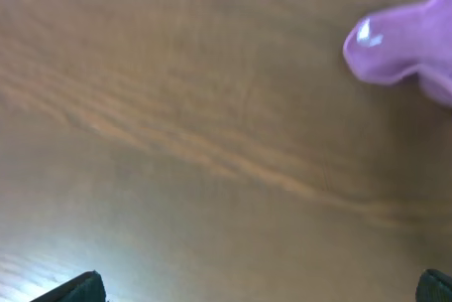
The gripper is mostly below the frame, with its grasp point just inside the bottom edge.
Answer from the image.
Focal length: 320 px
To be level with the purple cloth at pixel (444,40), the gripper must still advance 36.6 centimeters.
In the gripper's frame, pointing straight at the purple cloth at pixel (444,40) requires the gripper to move up.
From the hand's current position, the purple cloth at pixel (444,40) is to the right.
